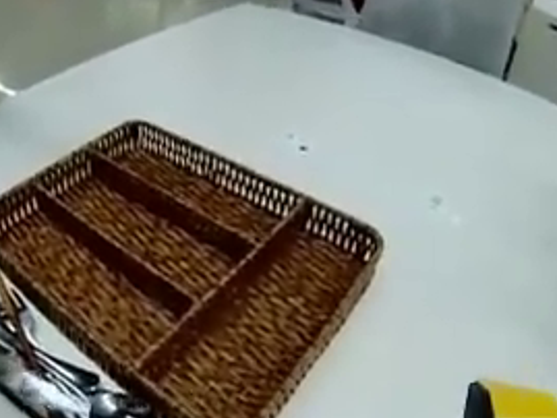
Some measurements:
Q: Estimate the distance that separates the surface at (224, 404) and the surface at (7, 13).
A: Approximately 473.7 centimeters.
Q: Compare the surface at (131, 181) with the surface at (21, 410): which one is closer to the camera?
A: The surface at (21, 410).
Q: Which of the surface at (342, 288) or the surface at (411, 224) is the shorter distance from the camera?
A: The surface at (342, 288).
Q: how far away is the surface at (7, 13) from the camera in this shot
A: Approximately 354.5 centimeters.
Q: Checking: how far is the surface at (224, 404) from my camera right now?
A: Approximately 32.3 centimeters.
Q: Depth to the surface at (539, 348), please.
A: Approximately 38.9 centimeters.
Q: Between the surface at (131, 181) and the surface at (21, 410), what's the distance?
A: Approximately 27.5 centimeters.
